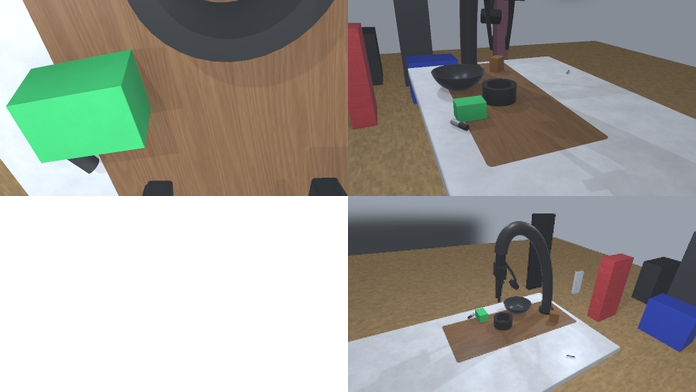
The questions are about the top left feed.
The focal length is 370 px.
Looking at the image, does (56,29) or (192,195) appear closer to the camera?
(56,29)

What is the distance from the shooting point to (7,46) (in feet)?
0.816

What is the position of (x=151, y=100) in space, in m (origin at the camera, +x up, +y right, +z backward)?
(-0.002, -0.016, -0.269)

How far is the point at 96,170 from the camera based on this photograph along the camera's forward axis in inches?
12.40

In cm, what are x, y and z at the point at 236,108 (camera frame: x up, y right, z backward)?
(-0.8, 4.6, -27.0)

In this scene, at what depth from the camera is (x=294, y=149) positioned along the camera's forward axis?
0.291 m

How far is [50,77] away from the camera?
9.41 inches

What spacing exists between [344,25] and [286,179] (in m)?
0.139

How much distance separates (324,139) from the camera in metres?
0.283

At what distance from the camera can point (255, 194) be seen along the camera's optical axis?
0.323 m

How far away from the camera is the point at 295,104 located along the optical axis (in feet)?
0.871

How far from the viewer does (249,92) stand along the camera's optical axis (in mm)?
261

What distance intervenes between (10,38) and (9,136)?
90 millimetres

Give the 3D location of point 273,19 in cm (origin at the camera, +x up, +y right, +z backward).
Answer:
(3.9, 4.9, -18.5)

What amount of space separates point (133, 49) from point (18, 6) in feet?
0.245

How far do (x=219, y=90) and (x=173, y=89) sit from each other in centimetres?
3.2

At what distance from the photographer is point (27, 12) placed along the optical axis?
23.4 centimetres

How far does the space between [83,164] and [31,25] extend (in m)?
0.113

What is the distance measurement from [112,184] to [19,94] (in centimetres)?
12.9
